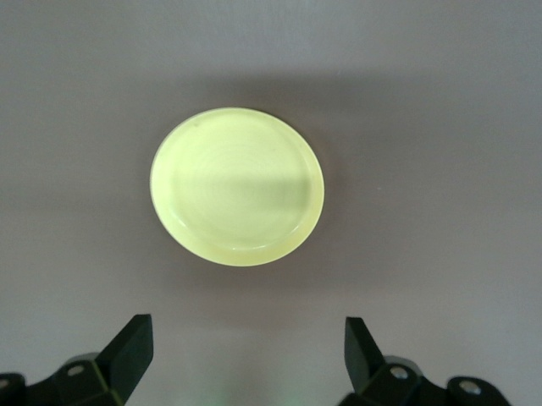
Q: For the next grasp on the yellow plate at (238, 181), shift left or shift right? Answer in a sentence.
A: To bring the tool in line with the yellow plate at (238, 181), nudge it left.
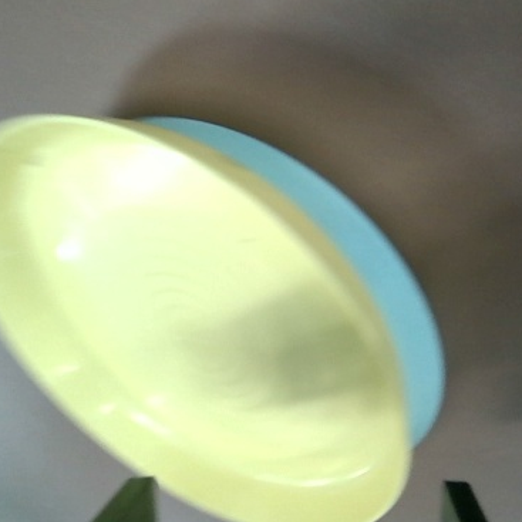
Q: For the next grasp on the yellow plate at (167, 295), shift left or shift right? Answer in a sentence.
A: To bring the tool in line with the yellow plate at (167, 295), nudge it left.
